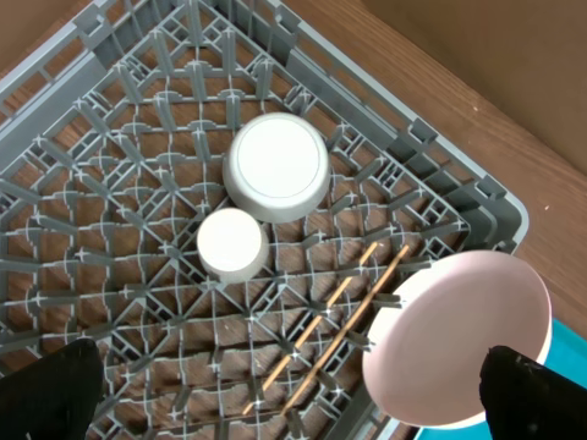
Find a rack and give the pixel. (47, 245)
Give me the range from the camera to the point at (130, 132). 46.7 centimeters.
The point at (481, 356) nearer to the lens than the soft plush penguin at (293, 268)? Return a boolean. I'd need a view that shows the soft plush penguin, and this one doesn't.
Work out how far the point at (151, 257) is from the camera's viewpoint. 44.3 centimeters.
